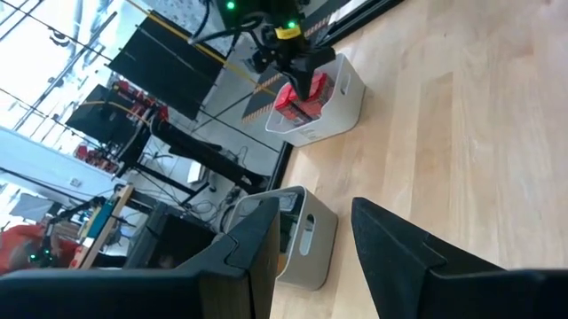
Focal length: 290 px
Relative to the camera, the point at [92, 286] sits at a depth of 34 mm.
From where the picture was taken, the point at [82, 63] is about 3721 mm away.
The vector from the point at [342, 131] to the point at [487, 252] has a length of 321 mm.
From the viewpoint of this photo, the point at [371, 192] is 434 mm away.
The point at [487, 252] appears at a camera distance of 287 mm.
Measured point to point, the point at [371, 192] and the point at [82, 63] are 4515 mm apart.
Straight-line distance, the point at [185, 194] to the point at [253, 219]: 3679 mm.
